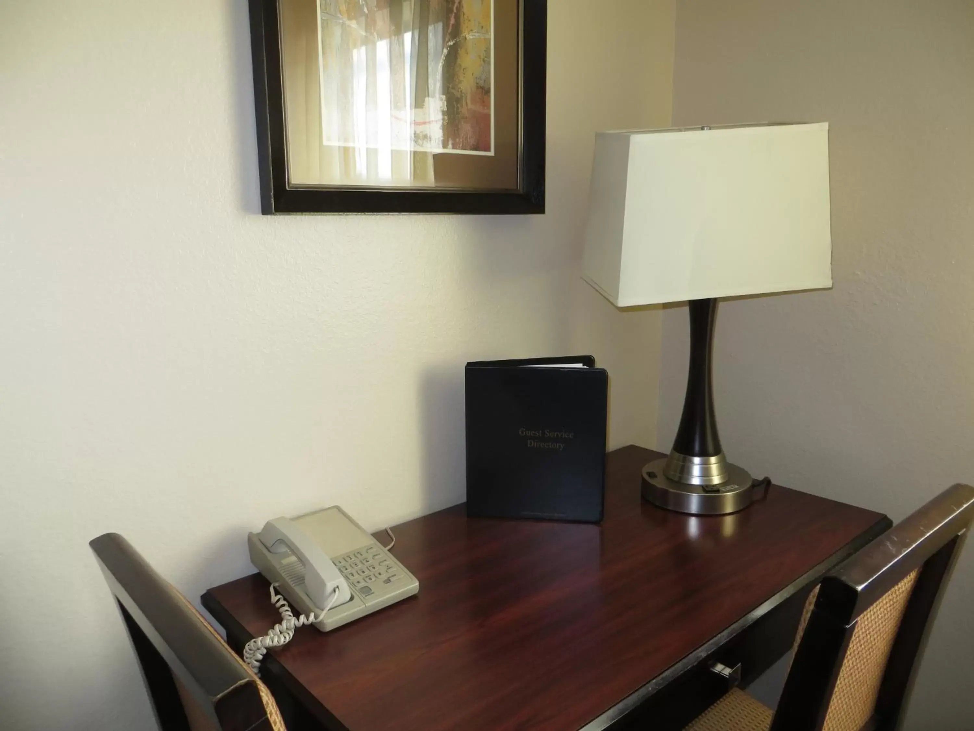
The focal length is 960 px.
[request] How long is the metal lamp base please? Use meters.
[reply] 0.20 metres or so.
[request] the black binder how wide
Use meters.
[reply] Looks like 0.24 metres.
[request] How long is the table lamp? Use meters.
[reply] Roughly 0.63 metres at its longest.
